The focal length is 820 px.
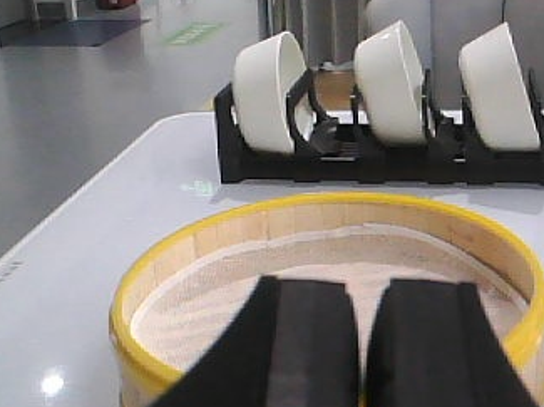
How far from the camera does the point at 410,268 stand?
509 mm

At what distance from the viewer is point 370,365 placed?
0.103 meters

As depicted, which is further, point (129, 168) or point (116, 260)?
point (129, 168)

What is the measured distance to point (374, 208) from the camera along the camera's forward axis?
1.728 feet

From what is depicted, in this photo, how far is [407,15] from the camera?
1.519 metres

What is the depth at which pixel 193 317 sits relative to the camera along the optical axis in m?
0.482

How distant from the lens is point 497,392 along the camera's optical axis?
88mm

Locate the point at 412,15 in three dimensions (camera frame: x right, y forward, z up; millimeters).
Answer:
(266, 1525, 356)

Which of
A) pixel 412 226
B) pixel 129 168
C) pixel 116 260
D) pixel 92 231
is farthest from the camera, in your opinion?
pixel 129 168

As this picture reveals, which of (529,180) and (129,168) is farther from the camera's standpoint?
(129,168)

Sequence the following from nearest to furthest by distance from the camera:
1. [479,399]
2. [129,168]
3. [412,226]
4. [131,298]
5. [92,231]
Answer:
[479,399] → [131,298] → [412,226] → [92,231] → [129,168]

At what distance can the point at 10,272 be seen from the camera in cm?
62.0

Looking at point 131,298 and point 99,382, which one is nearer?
point 131,298

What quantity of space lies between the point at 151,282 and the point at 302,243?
0.109 meters

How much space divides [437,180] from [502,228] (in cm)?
23.9

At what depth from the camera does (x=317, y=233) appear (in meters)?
0.537

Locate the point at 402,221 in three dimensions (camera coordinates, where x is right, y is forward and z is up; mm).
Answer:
(83, 521, -12)

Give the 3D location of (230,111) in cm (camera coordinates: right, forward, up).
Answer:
(-3.7, 72.8, 8.1)

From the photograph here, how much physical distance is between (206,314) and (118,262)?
15.6 cm

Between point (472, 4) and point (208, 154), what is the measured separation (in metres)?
0.913

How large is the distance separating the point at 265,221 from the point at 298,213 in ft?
0.073

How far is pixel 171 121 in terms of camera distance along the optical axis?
93.6 cm

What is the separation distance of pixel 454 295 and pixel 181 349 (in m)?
0.360
